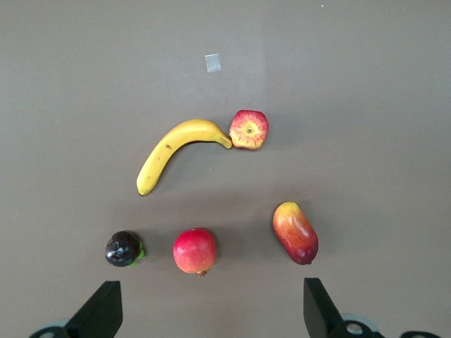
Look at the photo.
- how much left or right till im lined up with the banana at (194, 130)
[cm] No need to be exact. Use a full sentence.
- The side-to-side move that centers the gripper on the banana at (194, 130) is 6 centimetres left.
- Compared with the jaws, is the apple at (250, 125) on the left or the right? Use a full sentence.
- In the photo, the apple at (250, 125) is found to the right of the gripper.
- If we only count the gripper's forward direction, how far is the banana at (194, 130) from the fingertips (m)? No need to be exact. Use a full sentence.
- To be level with the banana at (194, 130), the gripper must still advance 0.37 metres.
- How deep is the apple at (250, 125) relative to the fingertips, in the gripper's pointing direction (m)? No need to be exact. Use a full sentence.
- The forward distance from the fingertips along the gripper's axis to the apple at (250, 125) is 0.35 metres.
